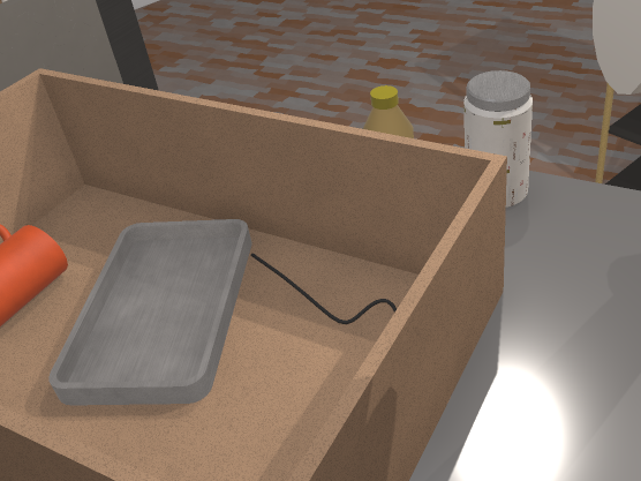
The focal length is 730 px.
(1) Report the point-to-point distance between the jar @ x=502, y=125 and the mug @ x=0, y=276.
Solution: 55.5cm.
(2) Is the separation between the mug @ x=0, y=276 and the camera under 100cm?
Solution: Yes.
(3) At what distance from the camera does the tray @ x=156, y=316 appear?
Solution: 79.0cm.
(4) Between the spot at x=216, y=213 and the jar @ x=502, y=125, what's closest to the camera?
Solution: The jar @ x=502, y=125.
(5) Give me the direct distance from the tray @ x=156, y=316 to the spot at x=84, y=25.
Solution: 55.3cm.
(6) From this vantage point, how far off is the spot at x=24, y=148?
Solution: 91.8cm.
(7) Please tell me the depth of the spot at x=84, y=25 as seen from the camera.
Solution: 111.9cm.
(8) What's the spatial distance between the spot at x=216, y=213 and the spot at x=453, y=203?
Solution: 32.9cm.
